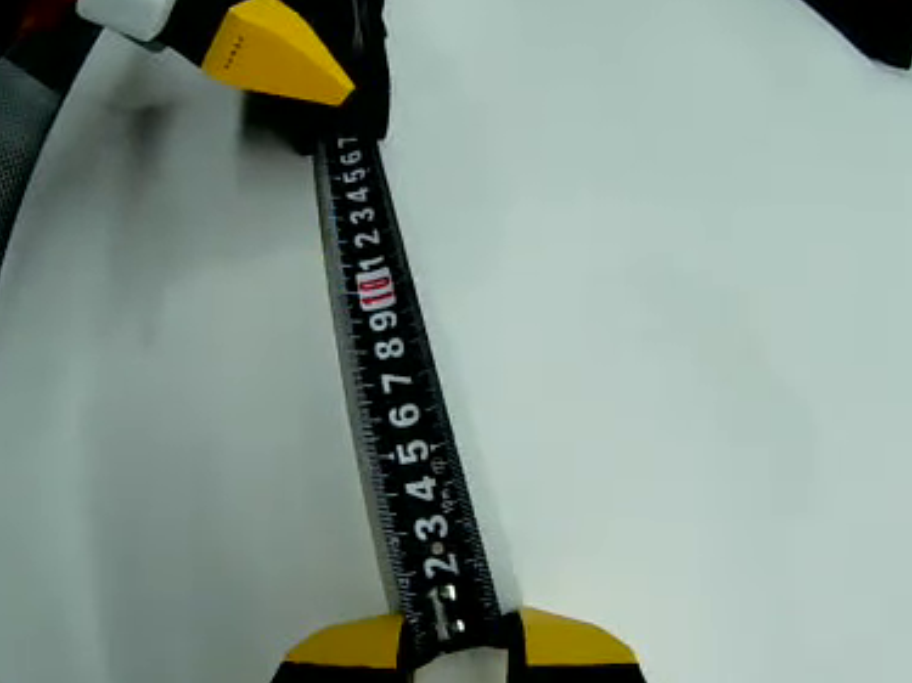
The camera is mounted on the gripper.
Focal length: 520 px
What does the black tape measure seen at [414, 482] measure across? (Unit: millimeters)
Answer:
Approximately 22 millimeters.
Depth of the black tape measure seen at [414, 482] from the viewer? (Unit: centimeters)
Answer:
Approximately 11.9 centimeters.
